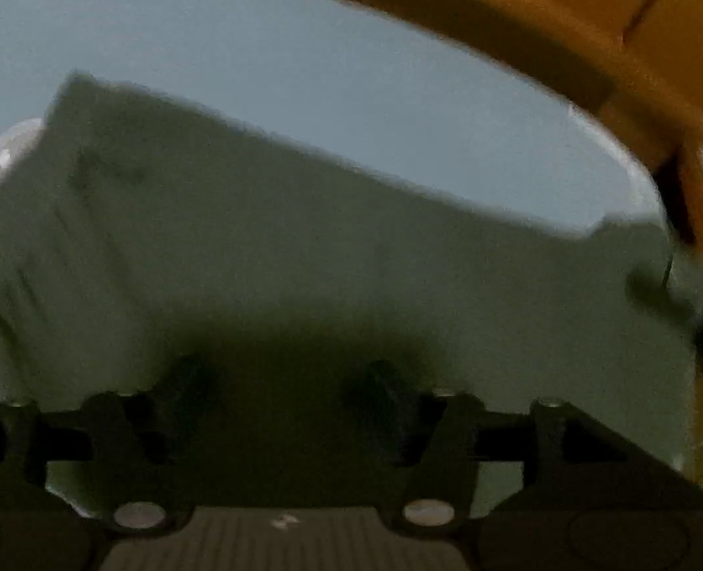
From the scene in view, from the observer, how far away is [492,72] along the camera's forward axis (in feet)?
1.23

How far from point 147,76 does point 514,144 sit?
0.26 m

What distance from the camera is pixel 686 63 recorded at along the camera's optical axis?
33.0cm

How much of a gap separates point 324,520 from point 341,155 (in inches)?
9.38

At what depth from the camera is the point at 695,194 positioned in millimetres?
391

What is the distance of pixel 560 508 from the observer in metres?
0.06

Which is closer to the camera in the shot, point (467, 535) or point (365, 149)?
point (467, 535)

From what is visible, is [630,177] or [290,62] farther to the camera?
[630,177]

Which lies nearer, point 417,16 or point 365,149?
point 365,149

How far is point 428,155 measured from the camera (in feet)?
0.99

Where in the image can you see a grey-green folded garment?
[290,271]

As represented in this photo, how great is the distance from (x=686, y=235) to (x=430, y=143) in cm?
29.5

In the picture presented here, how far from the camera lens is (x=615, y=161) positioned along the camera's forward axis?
1.265 feet

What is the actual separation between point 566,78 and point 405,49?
0.489 feet

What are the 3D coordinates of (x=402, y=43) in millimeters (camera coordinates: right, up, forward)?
(45, 188, 352)

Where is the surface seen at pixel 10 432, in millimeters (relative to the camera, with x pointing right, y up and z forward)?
(-64, -30, 75)

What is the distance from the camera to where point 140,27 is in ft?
0.91

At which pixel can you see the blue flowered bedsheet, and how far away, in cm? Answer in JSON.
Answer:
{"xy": [224, 28], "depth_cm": 30.0}

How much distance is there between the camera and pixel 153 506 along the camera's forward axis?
0.203 feet
